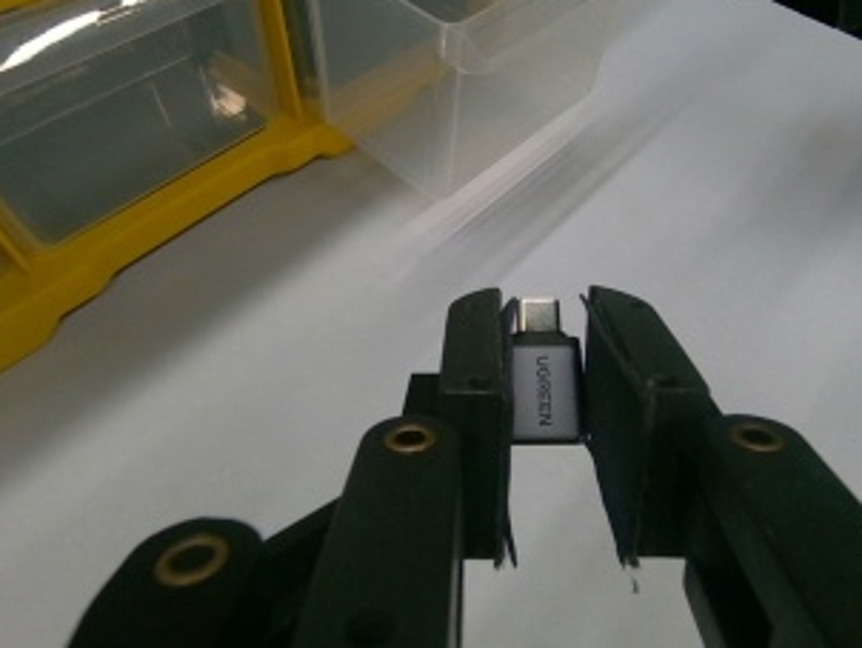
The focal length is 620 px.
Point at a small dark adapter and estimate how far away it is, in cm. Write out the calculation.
Location: (549, 423)
Endpoints: (546, 301), (546, 441)
Size in the image = 441 - 301 = 140 px
Actual size ≈ 2.0 cm
Depth = focal length × actual size / size in the image = 620 × 2.0 / 140 = 8.9 cm
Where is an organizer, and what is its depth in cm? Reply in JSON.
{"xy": [460, 47], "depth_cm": 18.7}
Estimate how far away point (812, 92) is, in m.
0.363
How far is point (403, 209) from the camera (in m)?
0.283
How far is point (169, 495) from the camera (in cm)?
20.1
